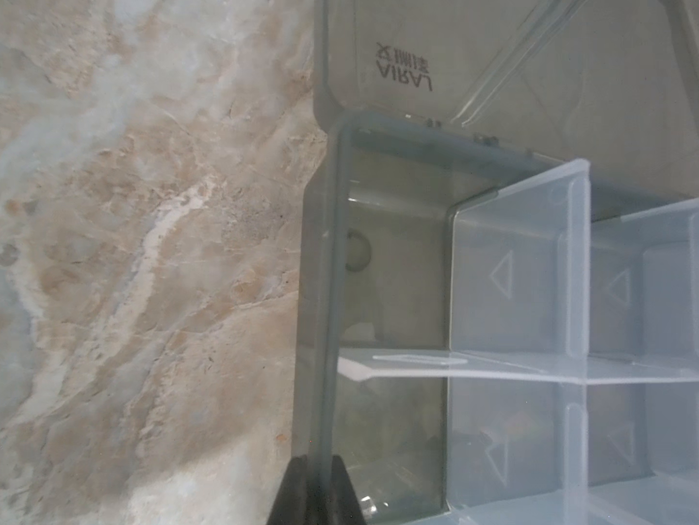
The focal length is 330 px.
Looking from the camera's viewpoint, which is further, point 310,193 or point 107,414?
point 310,193

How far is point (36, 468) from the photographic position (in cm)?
8.5

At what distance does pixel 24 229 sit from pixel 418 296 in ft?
0.465

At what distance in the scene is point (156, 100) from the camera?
0.369 feet

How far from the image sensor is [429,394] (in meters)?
0.142

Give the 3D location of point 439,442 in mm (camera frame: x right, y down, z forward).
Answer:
(38, 73, 142)

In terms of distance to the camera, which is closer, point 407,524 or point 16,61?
point 16,61

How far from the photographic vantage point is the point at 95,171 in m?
0.102

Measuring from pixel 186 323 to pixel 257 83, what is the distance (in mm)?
90

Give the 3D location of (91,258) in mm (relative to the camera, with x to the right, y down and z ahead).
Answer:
(-85, -1, 98)

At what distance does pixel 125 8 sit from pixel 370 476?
186mm

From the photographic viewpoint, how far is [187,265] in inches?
4.38

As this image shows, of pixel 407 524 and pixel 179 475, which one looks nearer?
pixel 179 475

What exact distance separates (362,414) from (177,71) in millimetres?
140

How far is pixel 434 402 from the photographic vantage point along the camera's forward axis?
0.469 ft

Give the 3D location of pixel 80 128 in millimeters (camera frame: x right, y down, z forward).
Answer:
(-89, -41, 101)

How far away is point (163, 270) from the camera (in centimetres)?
10.8

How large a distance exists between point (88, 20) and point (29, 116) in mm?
37

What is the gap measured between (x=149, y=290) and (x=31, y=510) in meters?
0.070

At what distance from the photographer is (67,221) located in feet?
0.318

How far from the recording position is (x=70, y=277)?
0.313 feet
